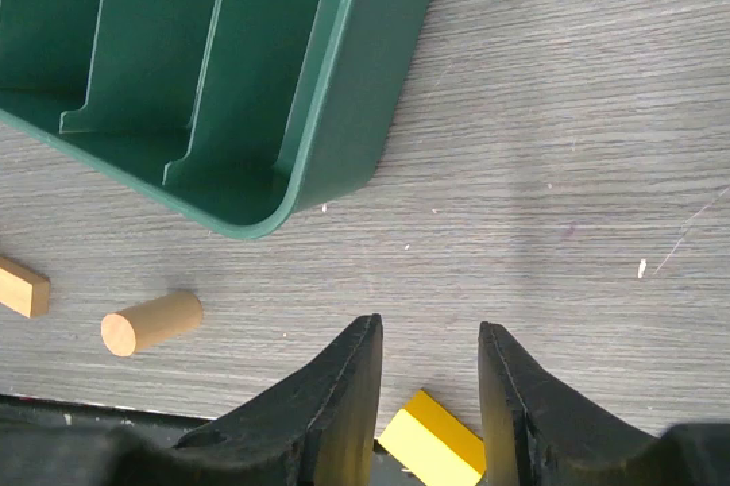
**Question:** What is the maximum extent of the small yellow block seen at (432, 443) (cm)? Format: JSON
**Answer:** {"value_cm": 5.1}

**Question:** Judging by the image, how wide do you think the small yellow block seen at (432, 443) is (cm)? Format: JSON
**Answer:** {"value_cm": 3.4}

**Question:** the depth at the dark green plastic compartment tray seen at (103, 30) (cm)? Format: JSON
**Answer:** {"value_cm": 25.2}

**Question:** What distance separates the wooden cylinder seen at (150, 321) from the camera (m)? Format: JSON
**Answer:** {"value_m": 0.312}

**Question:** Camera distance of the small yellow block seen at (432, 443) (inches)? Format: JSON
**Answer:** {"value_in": 11.1}

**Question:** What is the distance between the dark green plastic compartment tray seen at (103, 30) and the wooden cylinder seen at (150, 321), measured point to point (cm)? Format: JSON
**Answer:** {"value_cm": 14.6}

